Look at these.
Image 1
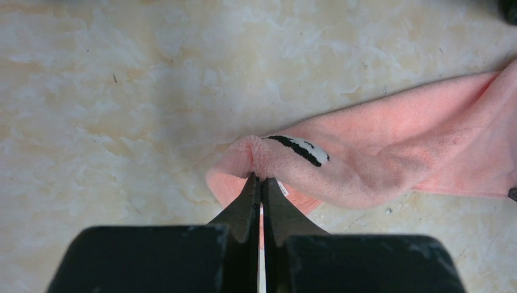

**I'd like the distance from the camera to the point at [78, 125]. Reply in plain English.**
Along the camera's viewing axis, the point at [78, 125] is 24.5 centimeters out.

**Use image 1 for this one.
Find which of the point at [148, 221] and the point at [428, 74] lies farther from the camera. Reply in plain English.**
Of the point at [148, 221] and the point at [428, 74], the one sitting further away is the point at [428, 74].

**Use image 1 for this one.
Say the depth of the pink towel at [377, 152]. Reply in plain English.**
By my estimate, the pink towel at [377, 152] is 30.3 centimeters from the camera.

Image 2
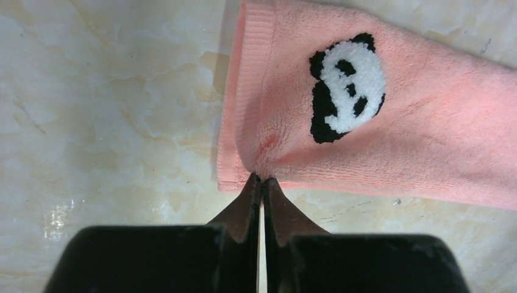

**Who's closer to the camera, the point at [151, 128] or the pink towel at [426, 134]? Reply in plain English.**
In this photo, of the point at [151, 128] and the pink towel at [426, 134], the one closer to the camera is the point at [151, 128].

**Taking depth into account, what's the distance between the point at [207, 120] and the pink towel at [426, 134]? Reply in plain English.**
From the point at [207, 120] to the pink towel at [426, 134] it is 17.3 centimeters.

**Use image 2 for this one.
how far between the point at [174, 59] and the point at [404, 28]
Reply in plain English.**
In the real scene, the point at [174, 59] and the point at [404, 28] are separated by 14.8 centimeters, point to point.

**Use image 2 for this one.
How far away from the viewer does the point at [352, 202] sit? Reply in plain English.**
The distance between the lens and the point at [352, 202] is 23.8 centimeters.

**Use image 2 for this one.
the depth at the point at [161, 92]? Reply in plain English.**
The camera's distance to the point at [161, 92] comes out to 15.3 centimeters.

